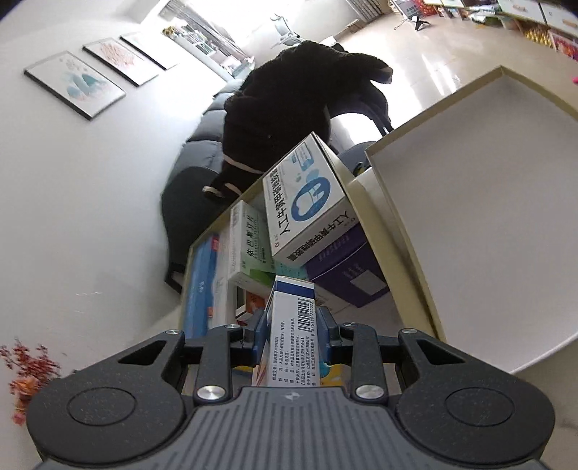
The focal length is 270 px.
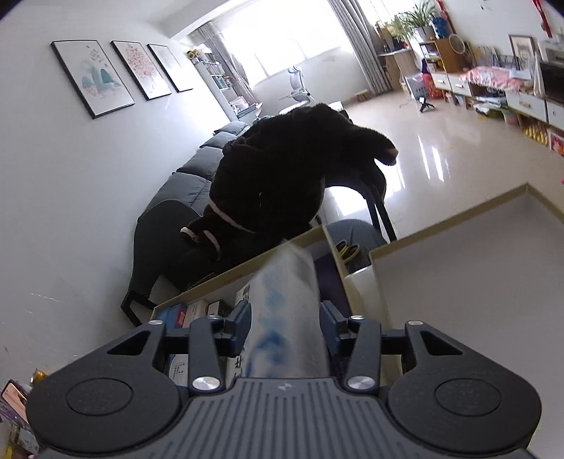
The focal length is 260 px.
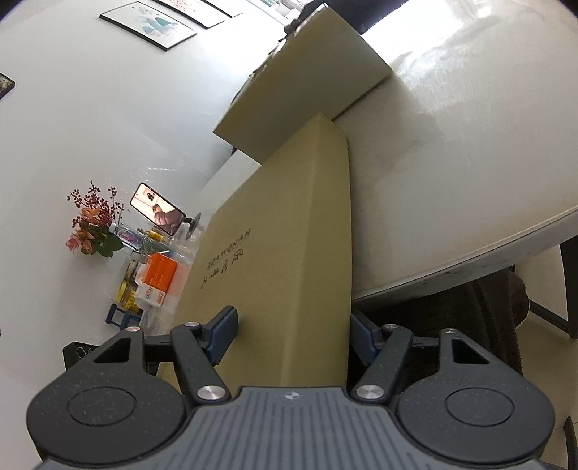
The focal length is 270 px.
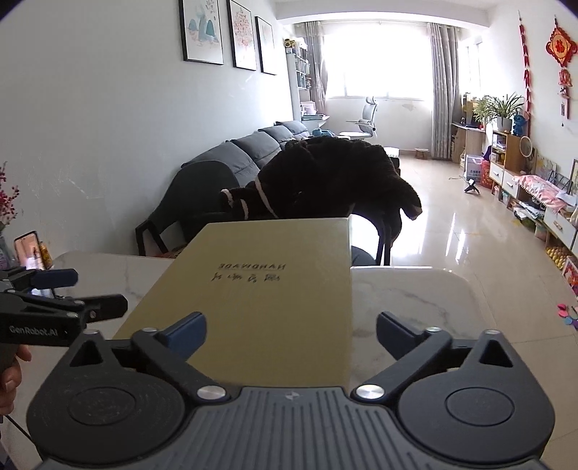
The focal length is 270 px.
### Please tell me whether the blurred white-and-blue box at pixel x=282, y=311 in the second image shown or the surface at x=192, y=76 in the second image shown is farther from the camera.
the surface at x=192, y=76 in the second image shown

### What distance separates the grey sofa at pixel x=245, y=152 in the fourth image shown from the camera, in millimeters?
1808 millimetres

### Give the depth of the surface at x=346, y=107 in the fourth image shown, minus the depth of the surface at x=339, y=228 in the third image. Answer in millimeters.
3917 millimetres

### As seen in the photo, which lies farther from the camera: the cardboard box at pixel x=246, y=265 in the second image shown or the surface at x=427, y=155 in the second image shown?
the surface at x=427, y=155 in the second image shown

